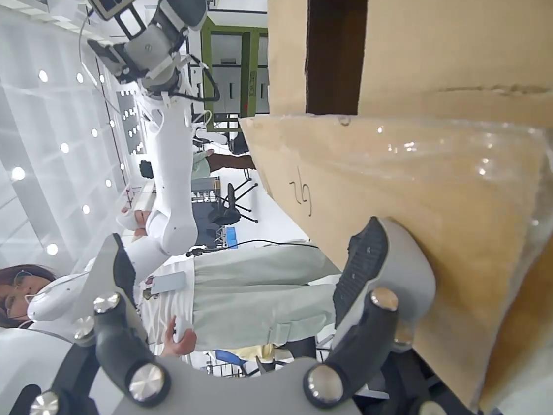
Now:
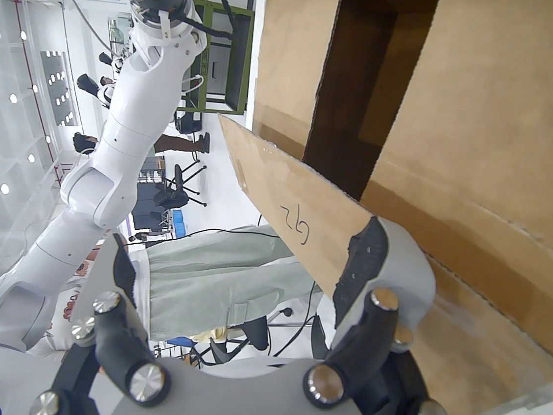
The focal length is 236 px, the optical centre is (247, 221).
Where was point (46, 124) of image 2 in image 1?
[121, 153]
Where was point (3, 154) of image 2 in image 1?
[86, 180]
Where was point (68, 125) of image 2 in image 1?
[138, 153]
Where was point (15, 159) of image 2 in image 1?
[95, 183]
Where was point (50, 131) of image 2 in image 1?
[124, 159]
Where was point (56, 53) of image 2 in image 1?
[129, 92]
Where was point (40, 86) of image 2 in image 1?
[116, 121]
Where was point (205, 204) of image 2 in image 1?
[256, 221]
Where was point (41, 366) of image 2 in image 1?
hidden
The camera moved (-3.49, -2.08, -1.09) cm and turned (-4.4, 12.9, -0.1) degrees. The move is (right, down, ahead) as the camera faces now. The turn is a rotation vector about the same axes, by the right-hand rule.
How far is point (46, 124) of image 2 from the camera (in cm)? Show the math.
Same point in image 1: (121, 153)
Lens distortion: too large to triangulate
Depth by eye ≈ 516.3 cm
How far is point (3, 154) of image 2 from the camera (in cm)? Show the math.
Same point in image 1: (86, 180)
Lens distortion: too large to triangulate
Depth by eye ≈ 413.6 cm
